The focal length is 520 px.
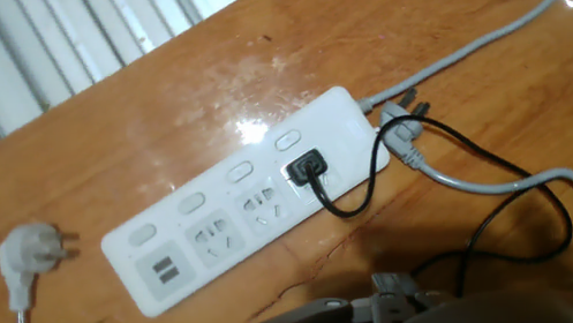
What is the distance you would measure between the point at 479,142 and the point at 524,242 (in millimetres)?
85

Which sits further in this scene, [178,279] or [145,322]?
[145,322]

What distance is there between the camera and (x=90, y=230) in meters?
0.412

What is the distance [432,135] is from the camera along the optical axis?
1.333 feet

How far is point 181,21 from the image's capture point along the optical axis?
1.384 ft

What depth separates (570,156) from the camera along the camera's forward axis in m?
0.402

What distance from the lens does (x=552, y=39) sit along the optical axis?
0.407m

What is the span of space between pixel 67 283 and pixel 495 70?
0.373m

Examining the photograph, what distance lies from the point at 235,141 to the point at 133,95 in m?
0.089

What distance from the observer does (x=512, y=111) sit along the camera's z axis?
0.405m

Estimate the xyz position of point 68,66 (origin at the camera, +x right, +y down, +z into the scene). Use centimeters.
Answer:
(-17.3, -7.6, 42.4)

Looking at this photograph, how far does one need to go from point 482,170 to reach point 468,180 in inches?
0.53

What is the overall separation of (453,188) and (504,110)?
74 mm

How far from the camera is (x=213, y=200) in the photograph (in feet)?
1.241

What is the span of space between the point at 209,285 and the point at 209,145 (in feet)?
0.357

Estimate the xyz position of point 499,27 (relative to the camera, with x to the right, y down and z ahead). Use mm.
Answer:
(168, -106, 409)

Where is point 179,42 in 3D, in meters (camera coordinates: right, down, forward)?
(-0.085, -0.095, 0.418)

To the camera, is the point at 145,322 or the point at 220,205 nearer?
the point at 220,205

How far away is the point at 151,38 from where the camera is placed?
422 mm

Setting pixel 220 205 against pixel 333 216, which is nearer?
pixel 220 205

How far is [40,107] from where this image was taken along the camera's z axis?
1.385 feet
